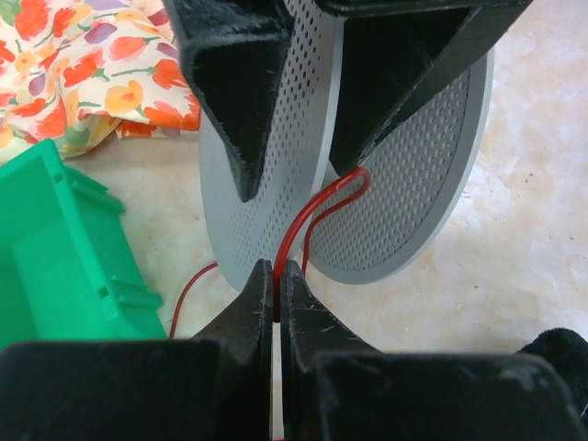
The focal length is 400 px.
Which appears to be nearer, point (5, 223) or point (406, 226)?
point (406, 226)

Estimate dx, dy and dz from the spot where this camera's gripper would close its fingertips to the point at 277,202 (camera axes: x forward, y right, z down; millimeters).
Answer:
(7, -1, -26)

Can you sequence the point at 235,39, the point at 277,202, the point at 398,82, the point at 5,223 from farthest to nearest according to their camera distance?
the point at 5,223 → the point at 277,202 → the point at 398,82 → the point at 235,39

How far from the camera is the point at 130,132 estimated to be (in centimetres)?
34.8

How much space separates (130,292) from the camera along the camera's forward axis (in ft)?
0.854

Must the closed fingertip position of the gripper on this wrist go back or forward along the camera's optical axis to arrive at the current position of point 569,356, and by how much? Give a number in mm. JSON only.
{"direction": "forward", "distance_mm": 63}

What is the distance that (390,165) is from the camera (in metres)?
0.186

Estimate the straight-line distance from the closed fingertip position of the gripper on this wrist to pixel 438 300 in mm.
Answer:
170

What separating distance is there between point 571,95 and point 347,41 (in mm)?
258

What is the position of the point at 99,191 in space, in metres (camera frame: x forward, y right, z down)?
(0.304, -0.152, -0.023)

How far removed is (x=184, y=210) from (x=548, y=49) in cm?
31.4

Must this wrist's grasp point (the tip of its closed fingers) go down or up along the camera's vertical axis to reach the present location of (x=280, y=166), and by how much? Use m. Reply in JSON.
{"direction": "up", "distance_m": 0.040}

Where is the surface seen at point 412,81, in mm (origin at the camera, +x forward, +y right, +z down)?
(110, 32, -38)

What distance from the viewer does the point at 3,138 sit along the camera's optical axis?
34.8cm

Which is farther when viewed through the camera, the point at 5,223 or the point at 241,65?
the point at 5,223

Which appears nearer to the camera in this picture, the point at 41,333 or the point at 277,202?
the point at 277,202

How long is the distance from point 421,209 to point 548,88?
0.210 metres

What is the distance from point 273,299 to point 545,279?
0.238 metres

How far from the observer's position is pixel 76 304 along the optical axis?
316 millimetres

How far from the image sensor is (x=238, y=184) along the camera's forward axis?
135mm

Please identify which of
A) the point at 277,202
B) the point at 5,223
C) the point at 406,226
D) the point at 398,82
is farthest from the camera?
the point at 5,223

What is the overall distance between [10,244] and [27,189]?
0.079 m

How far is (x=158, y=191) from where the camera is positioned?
335 mm

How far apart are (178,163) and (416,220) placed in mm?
229

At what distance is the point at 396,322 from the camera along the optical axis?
0.278 meters

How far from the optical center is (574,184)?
28.3 cm

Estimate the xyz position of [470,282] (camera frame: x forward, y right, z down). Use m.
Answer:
(0.277, 0.122, 0.043)
